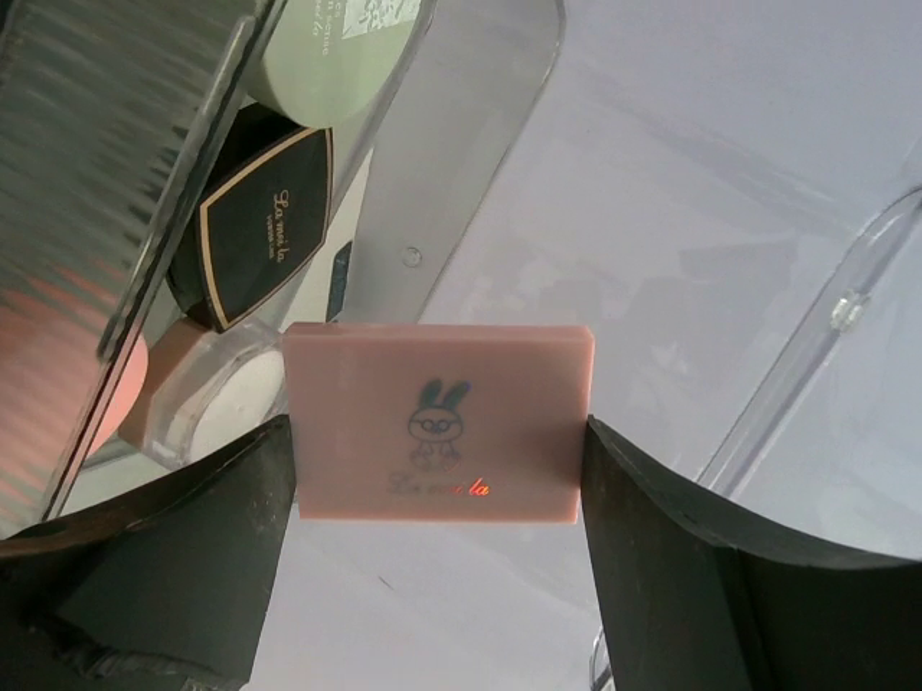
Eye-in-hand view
In cm, what is the displacement from the camera's optical center to the pink square puff? Use the axes x forward, y right, z down.
Answer:
(13.5, -0.6, 0.5)
What is the 3D position of the black compact relative to the camera, given as x, y, z in cm with axes x forward, y right, z down?
Answer:
(18.0, -6.4, -4.4)
